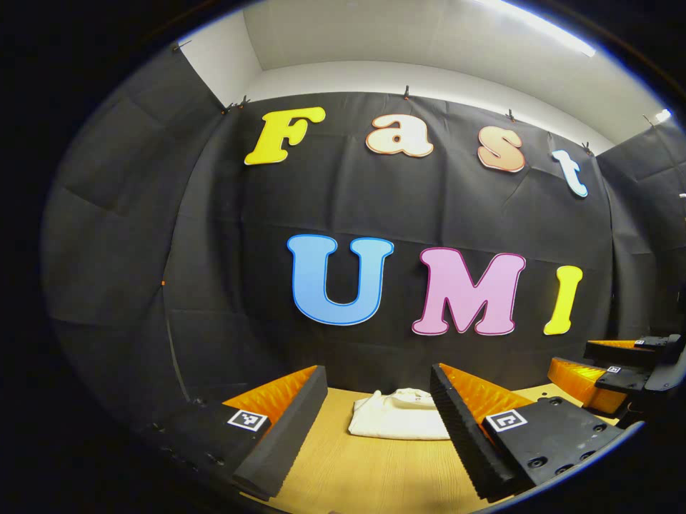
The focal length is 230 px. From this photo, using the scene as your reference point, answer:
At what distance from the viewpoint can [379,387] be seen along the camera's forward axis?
0.712 meters

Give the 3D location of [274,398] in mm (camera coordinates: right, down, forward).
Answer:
(-39, 82, 93)

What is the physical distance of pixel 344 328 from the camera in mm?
720

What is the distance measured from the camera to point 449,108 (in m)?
0.646

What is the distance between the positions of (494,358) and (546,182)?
30.95 inches

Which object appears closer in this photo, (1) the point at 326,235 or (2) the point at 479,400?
(2) the point at 479,400

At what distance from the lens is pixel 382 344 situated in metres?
0.695

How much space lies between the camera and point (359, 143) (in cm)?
70.5

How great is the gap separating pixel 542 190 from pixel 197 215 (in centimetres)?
130.4

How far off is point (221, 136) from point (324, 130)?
512 mm

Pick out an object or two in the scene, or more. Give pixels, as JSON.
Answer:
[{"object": "table", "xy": [366, 478]}]

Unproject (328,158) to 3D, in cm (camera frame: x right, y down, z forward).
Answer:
(-6.2, -38.9, 72.7)

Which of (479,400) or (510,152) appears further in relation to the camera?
(510,152)

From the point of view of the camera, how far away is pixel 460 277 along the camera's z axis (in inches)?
24.72

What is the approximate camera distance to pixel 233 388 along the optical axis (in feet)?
2.393

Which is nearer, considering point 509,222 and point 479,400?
point 479,400

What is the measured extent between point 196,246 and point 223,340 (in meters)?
0.418

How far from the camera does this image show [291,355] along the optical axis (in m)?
0.772
